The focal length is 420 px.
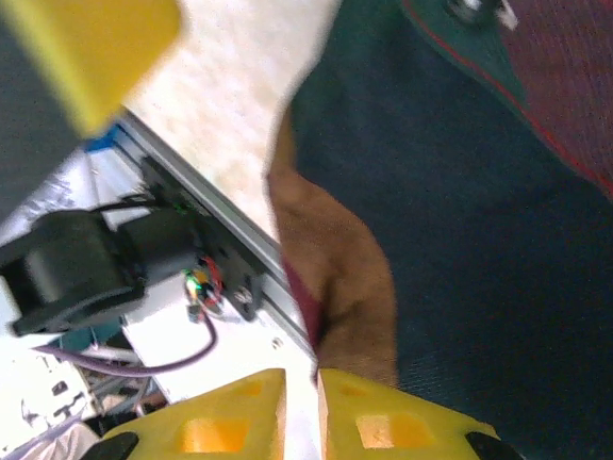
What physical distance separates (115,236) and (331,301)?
0.754 ft

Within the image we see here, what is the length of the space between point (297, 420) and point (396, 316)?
281 millimetres

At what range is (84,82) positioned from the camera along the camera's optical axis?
8.2 centimetres

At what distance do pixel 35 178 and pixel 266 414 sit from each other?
2.70 inches

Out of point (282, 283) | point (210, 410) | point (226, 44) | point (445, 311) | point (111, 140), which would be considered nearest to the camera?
point (210, 410)

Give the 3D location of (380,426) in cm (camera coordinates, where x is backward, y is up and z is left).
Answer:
(-7.1, -3.4, -1.3)

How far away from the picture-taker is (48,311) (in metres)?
0.28

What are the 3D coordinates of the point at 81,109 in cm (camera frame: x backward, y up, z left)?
(-8.4, 2.5, 4.6)

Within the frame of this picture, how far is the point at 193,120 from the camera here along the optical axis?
1.086 ft

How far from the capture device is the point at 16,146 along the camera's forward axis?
0.273ft

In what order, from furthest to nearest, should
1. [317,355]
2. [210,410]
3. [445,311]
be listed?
1. [317,355]
2. [445,311]
3. [210,410]

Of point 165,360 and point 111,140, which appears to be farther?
point 165,360

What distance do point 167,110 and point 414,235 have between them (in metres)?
0.28

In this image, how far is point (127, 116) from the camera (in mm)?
438

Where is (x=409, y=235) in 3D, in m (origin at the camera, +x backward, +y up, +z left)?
(-0.148, -0.002, -0.036)

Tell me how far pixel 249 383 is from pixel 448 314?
0.260 ft

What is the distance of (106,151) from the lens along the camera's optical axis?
0.53m

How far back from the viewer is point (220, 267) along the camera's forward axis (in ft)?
1.21

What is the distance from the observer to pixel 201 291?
413mm

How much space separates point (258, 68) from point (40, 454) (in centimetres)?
289.3

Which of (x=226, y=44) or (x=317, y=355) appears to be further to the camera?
(x=226, y=44)

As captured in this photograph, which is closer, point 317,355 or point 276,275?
point 317,355

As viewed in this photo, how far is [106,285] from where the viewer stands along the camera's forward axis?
299 millimetres
